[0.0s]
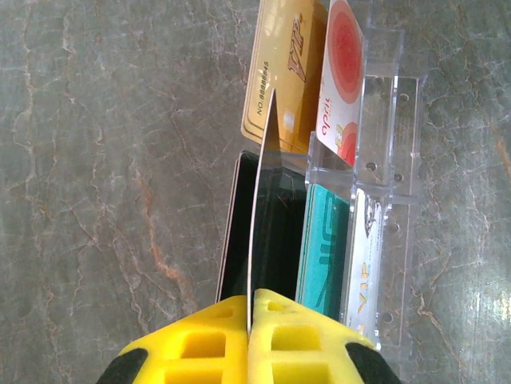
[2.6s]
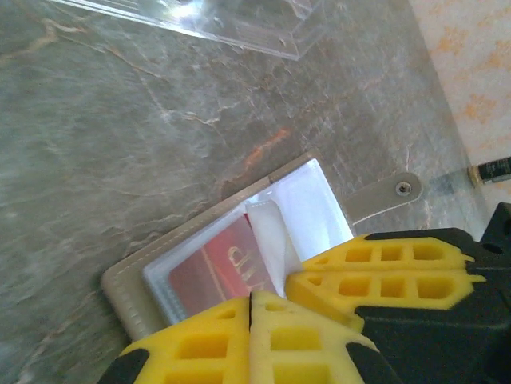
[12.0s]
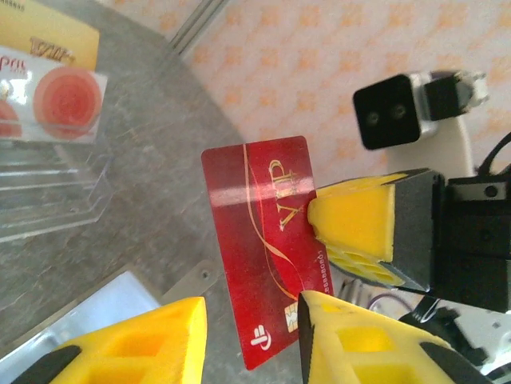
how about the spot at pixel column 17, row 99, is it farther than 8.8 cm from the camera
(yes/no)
yes
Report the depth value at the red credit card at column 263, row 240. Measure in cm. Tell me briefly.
It's roughly 12.4 cm from the lens.
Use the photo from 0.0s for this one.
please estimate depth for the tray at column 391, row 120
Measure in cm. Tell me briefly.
Maybe 23.5 cm.
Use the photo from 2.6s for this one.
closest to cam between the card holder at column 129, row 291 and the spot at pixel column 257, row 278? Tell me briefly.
The card holder at column 129, row 291, by the look of it.
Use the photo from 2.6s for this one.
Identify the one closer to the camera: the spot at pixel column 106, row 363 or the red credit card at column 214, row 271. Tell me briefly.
The spot at pixel column 106, row 363 is nearer.
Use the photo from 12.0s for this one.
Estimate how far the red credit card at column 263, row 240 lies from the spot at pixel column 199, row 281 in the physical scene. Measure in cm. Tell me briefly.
Around 21.9 cm.
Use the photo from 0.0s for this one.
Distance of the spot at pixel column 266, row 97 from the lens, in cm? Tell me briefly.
Its depth is about 13.7 cm.
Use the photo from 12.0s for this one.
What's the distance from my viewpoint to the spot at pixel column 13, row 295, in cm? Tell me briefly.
Roughly 19.2 cm from the viewpoint.
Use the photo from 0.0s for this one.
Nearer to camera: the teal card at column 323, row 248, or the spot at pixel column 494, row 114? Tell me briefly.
The teal card at column 323, row 248.
